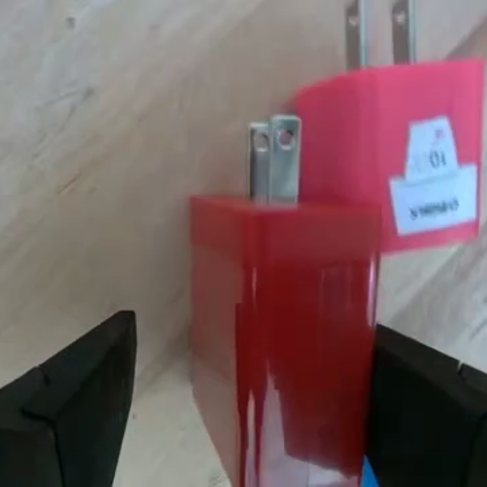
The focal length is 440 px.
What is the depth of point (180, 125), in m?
0.113
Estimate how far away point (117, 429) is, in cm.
8.8
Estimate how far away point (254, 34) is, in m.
0.113
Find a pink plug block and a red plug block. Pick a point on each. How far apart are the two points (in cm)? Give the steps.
Pink plug block: at (403, 149), depth ≈ 8.9 cm
Red plug block: at (287, 311), depth ≈ 7.7 cm
Gap across the image ≈ 4.1 cm
Depth gap = 8.9 − 7.7 = 1.2 cm
Total distance = √(gap across the image² + depth gap²) = √(4.1² + 1.2²) = 4.3 cm
